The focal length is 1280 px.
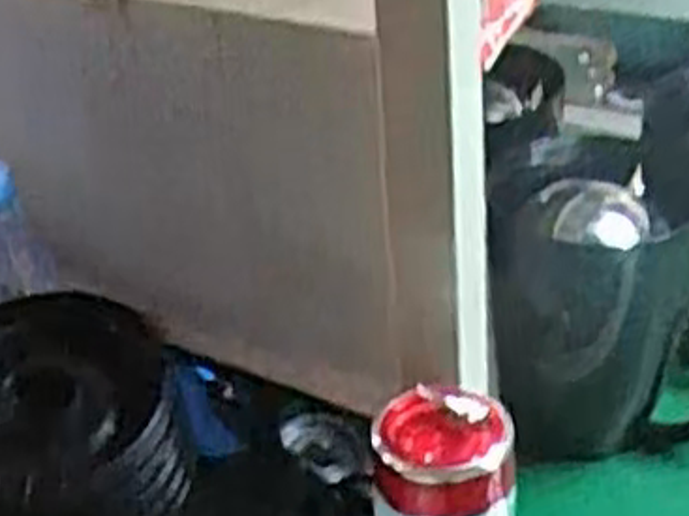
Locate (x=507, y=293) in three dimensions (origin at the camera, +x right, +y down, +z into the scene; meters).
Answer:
(0.105, 0.023, 0.846)

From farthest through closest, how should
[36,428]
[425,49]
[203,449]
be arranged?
[203,449] → [425,49] → [36,428]

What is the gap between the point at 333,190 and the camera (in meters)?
0.93

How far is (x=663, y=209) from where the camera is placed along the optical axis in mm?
856

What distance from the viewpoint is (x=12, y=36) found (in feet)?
2.59

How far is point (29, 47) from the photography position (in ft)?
2.58

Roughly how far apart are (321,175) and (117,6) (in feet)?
0.79

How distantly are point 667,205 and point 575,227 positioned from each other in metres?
0.08

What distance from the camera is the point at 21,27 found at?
2.538 feet

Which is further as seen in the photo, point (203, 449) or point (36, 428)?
point (203, 449)

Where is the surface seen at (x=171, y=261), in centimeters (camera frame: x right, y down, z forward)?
(-14.0, 0.3, 103.1)

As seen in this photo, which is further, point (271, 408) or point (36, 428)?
point (271, 408)

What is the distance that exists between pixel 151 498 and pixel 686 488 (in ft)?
1.28

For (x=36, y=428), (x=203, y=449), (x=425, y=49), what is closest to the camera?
(x=36, y=428)

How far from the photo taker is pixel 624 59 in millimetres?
1371

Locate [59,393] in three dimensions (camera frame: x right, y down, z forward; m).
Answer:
(-0.149, 0.071, 0.660)

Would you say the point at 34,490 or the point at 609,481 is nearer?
the point at 34,490

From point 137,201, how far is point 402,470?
1.384 feet

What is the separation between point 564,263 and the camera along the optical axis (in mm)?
824

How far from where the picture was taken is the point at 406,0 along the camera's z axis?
70.4 centimetres

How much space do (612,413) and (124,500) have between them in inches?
14.21

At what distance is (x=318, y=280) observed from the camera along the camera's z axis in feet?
3.40

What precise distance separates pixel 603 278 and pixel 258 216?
0.28m
